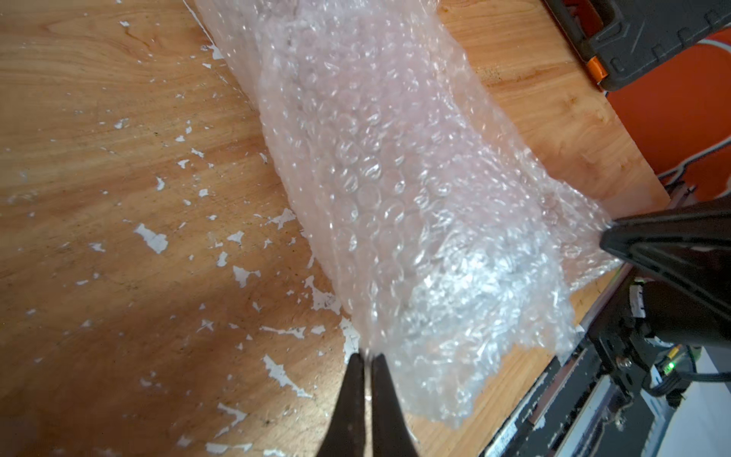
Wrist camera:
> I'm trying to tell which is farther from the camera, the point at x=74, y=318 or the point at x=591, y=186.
the point at x=591, y=186
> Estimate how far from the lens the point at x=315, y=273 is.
18.0 cm
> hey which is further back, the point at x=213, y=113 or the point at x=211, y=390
the point at x=213, y=113
